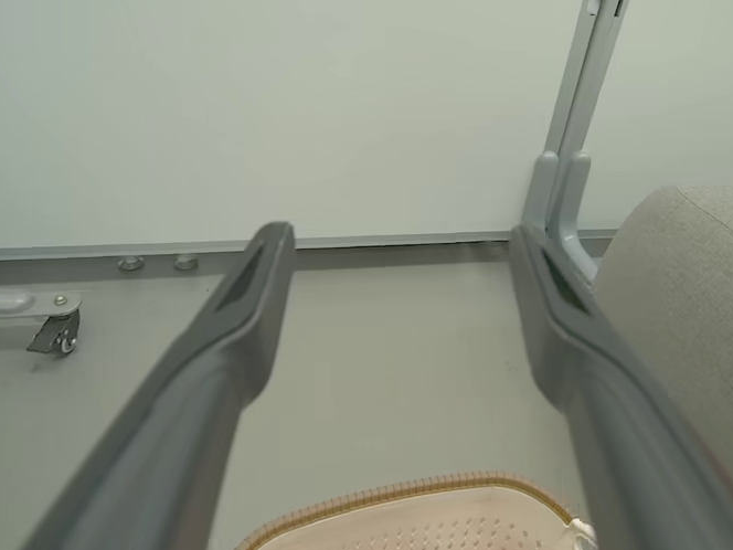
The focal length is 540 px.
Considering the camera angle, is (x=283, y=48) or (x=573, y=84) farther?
(x=573, y=84)

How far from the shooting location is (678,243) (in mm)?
572

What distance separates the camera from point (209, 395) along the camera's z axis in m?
0.075

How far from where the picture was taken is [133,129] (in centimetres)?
73.0

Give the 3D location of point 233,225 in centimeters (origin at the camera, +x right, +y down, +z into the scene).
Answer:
(-20.9, -7.9, 85.3)

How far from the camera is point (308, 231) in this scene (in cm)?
88.2

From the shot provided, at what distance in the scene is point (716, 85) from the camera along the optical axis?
87.5cm

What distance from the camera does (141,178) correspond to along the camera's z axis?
775mm

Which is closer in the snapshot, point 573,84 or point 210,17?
point 210,17

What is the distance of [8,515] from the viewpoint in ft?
1.929

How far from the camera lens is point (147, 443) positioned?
6.7 cm

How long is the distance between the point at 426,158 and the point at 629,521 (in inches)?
32.29

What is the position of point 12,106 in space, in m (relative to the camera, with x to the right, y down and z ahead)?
(-0.456, -0.216, 0.679)

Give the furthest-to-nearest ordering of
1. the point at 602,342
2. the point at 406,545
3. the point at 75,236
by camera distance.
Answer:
the point at 75,236
the point at 406,545
the point at 602,342

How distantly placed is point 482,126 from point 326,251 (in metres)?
0.366

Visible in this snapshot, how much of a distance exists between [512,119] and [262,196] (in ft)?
1.367

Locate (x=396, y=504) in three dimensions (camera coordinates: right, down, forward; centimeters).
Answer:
(2.6, 19.3, 48.1)

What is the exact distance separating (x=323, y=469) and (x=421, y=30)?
588 millimetres

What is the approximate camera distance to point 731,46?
0.836 m

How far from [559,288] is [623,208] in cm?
101.7

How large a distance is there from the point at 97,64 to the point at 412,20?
1.374 feet

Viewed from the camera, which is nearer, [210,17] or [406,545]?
[406,545]

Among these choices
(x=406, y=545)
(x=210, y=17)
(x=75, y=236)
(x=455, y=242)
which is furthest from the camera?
(x=455, y=242)
